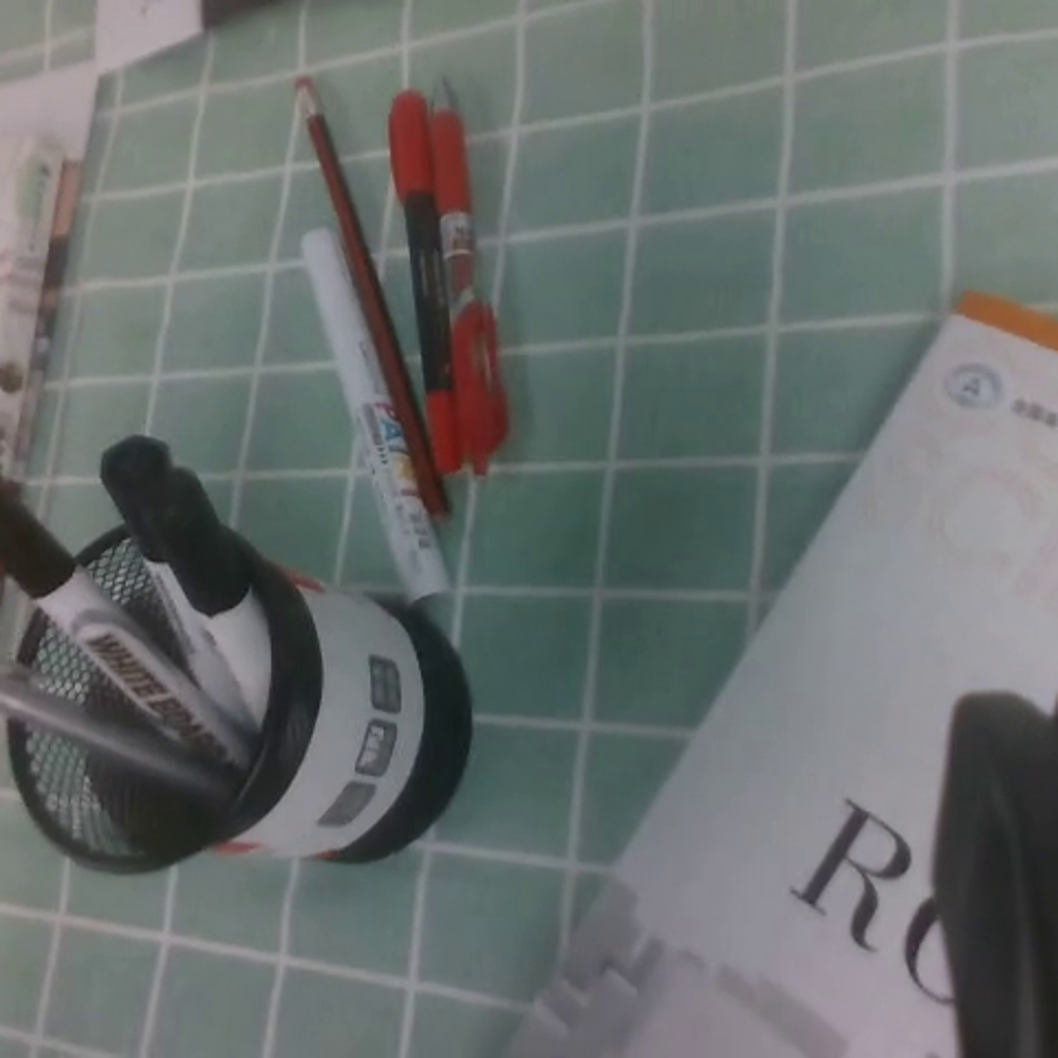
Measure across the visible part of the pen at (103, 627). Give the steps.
Actual size ≈ 1.3 cm
Edges: (82, 649), (123, 608)
Size in the image = √((123 − 82)² + (649 − 608)²) = 58 px
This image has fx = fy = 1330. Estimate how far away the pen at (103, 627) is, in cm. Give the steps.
Depth = focal length × actual size ÷ size in the image = 1330 × 1.3 ÷ 58 = 29.8 cm
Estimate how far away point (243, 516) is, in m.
0.470
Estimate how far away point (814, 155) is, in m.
0.402
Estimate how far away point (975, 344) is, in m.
0.347
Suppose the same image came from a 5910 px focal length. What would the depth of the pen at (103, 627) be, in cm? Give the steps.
Depth = focal length × actual size ÷ size in the image = 5910 × 1.3 ÷ 58 = 132.5 cm
